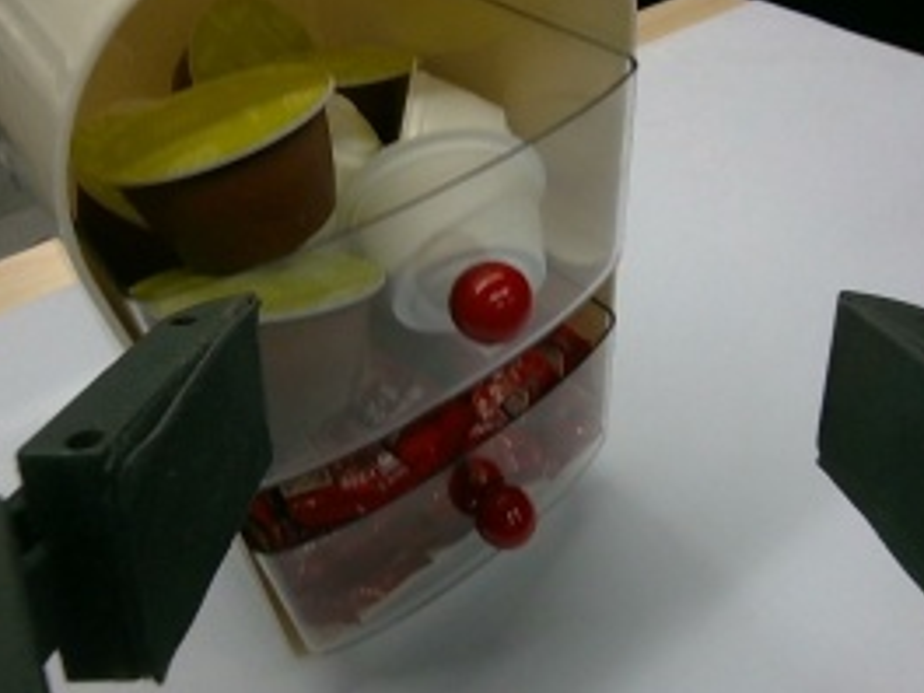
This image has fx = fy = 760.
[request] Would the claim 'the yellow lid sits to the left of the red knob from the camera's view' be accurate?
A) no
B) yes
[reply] B) yes
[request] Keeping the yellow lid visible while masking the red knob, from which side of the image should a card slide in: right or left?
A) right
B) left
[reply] A) right
